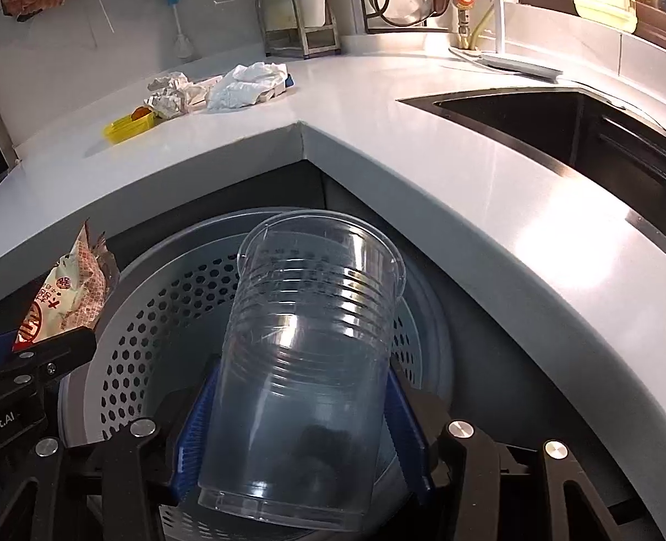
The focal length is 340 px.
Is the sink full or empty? The visible part of the sink looks empty.
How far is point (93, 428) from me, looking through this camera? ~17.5 cm
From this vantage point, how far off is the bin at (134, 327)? ~25.7 cm
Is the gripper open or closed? Partly open, around a cup
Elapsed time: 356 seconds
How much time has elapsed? 356 seconds have elapsed.
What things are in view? There is a clear plastic cup, a perforated grey basket, a printed snack wrapper, crumpled foil, a yellow container, a countertop and a dark sink.
